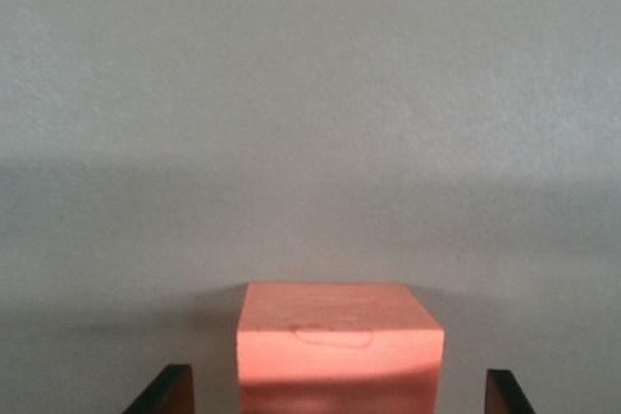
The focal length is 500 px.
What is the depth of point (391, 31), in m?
0.194
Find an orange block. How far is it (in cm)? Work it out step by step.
Location: (339, 360)
Edge pixels: (241, 396), (435, 399)
Apparent span = √((435 - 241)² + (399 - 396)²) = 194 px
Physical span ≈ 5.7 cm
Depth = focal length × physical span / apparent span = 500 × 5.7 / 194 = 14.7 cm
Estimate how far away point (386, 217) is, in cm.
20.1
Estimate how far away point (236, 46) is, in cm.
18.5
